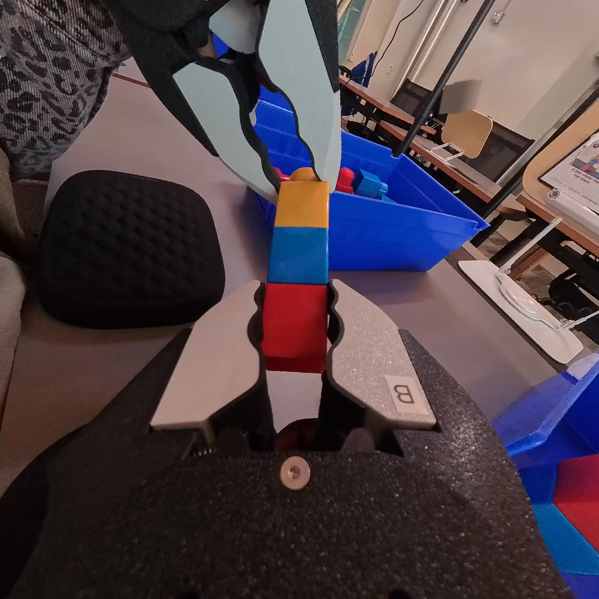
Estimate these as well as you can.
### Give me the range from the camera to point (66, 97).
7.0 inches.

### In terms of distance from the camera, does point (28, 350) exceed point (369, 87)? Reply YES or NO.
NO.

### How far does point (576, 367) lie from the point of view of this shot?
9.6 inches.

### Along the viewing direction, how far away is the patterned sleeve @ (42, 81)?
6.4 inches.

